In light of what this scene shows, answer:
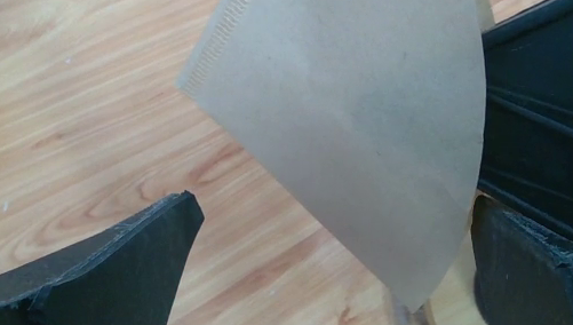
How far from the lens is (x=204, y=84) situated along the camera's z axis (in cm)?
17.7

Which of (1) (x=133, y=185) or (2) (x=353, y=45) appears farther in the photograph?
(1) (x=133, y=185)

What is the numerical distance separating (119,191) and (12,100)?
113 millimetres

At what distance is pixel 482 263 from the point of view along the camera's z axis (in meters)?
0.136

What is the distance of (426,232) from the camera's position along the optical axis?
0.143m

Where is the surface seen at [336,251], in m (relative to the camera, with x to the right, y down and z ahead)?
(0.042, 0.072, 0.406)

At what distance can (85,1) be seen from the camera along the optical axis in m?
0.443

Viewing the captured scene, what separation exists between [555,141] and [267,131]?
0.090 metres

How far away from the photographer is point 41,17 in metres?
0.433

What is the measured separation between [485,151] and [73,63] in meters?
0.383

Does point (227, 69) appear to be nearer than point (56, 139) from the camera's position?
Yes

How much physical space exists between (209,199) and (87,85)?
0.456 feet

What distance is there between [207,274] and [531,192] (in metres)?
0.301

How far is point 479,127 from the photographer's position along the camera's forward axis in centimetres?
12.1

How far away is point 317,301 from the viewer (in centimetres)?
39.2

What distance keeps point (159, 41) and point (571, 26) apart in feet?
1.268

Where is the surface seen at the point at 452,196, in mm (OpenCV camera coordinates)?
(46, 9, 133)

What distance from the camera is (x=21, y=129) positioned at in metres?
0.401

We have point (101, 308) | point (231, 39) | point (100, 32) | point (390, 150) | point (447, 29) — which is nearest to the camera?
point (101, 308)

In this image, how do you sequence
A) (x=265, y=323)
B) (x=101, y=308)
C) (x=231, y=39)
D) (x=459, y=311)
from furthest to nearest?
1. (x=265, y=323)
2. (x=459, y=311)
3. (x=231, y=39)
4. (x=101, y=308)

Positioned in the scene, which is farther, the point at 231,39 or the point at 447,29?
the point at 231,39

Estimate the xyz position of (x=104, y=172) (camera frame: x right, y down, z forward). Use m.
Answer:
(-0.141, 0.007, 0.400)

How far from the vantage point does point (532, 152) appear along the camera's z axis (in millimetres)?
120
